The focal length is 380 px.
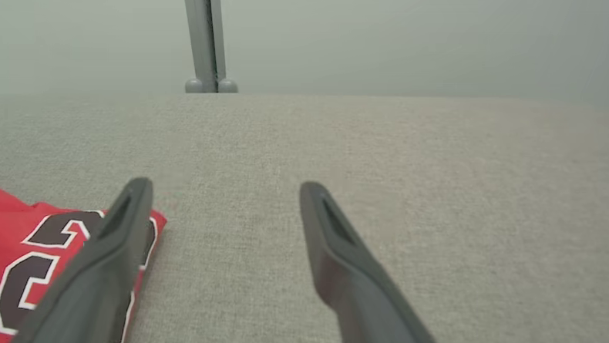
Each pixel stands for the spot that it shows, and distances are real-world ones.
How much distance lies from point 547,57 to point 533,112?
353 mm

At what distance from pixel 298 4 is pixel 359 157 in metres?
0.426

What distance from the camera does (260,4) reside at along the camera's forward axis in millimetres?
653

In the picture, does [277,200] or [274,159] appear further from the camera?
[274,159]

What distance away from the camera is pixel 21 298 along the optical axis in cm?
16.8

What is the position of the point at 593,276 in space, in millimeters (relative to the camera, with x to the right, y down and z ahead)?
(172, 63, 254)

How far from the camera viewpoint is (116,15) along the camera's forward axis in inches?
25.96

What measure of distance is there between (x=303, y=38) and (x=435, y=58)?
0.236 m

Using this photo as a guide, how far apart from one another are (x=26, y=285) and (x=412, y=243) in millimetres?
232

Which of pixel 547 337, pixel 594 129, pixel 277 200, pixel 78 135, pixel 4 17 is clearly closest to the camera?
pixel 547 337

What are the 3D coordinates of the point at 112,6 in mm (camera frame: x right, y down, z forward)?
(-357, -314, 648)

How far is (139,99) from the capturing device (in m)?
0.431

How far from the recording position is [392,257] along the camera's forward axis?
25.1 cm

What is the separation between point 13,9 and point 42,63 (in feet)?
0.387

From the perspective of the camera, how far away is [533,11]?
2.160ft

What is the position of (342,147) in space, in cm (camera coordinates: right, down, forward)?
(3.2, -2.2, 34.6)

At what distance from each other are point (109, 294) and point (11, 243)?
17.5 cm

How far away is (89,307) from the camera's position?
61mm

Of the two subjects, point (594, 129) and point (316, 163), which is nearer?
point (316, 163)

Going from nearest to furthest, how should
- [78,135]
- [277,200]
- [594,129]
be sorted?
1. [277,200]
2. [78,135]
3. [594,129]

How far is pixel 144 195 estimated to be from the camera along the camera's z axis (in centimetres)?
9.2

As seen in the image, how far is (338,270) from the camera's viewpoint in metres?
0.083
